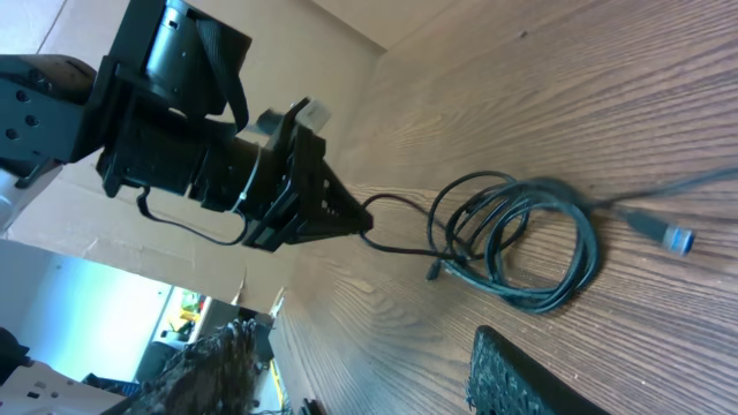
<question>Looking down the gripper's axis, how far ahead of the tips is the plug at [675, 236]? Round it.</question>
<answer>14 cm</answer>
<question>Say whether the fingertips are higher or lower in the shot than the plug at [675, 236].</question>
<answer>lower</answer>
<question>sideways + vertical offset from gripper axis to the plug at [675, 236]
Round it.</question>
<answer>20 cm right and 5 cm down</answer>
